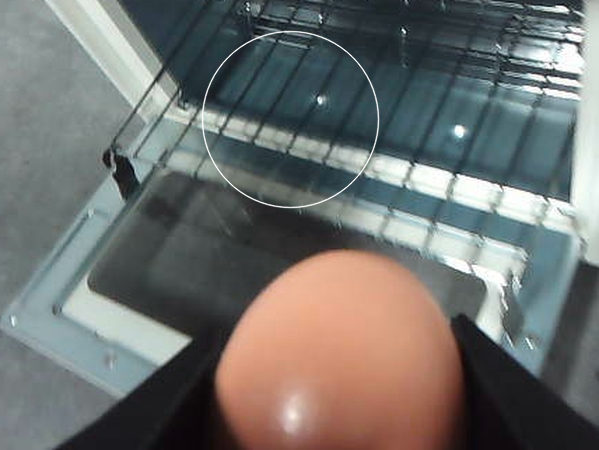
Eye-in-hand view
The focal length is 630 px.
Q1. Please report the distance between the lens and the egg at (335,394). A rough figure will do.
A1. 4 inches.

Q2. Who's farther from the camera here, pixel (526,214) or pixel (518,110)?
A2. Pixel (518,110).

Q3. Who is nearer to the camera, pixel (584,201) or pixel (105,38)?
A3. Pixel (584,201).

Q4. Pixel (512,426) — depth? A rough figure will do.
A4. 3 inches.

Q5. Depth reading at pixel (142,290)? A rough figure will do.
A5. 17 inches.

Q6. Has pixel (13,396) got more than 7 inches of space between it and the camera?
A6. Yes.

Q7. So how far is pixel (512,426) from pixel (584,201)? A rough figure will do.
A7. 9 inches.

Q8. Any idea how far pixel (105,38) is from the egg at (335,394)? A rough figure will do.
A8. 13 inches.

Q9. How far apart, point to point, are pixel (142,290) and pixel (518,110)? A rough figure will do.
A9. 10 inches.

